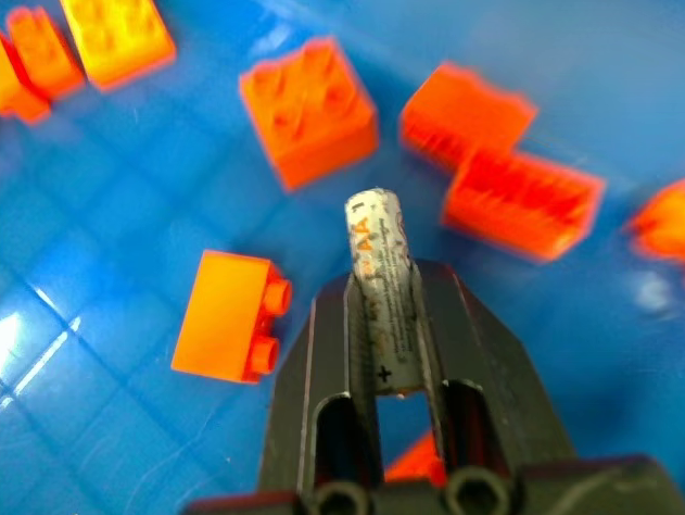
Prompt: The point at column 519, row 326 or the point at column 139, row 239, which one's closer?
Response: point at column 519, row 326

Prompt: The point at column 131, row 350 or the point at column 443, row 321, which one's closer?
Response: point at column 443, row 321

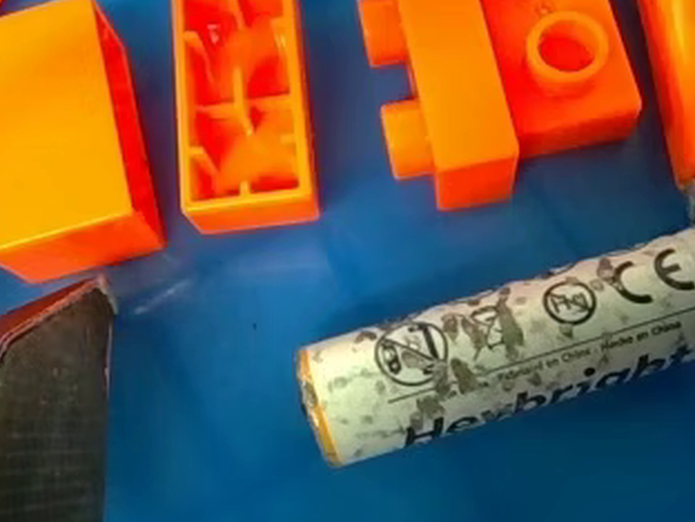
Prompt: The point at column 373, row 210 or the point at column 50, row 485, which one's closer?
Response: point at column 50, row 485

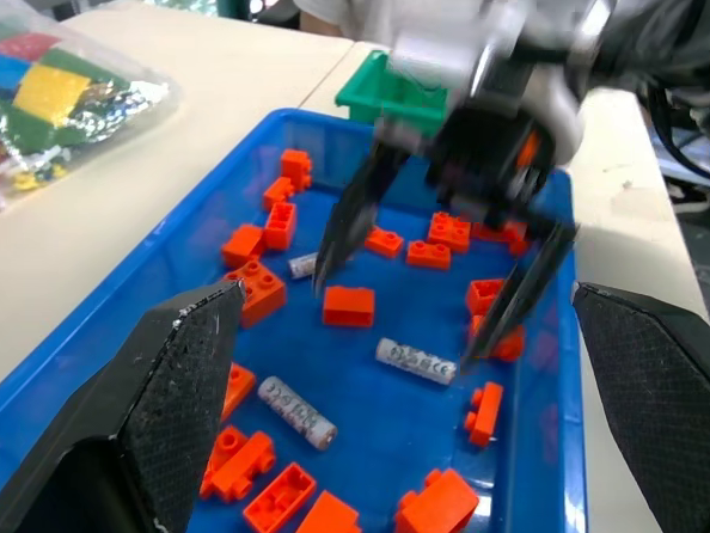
Prompt: The point at column 43, row 181 or the point at column 292, row 479, which one's closer?
Response: point at column 292, row 479

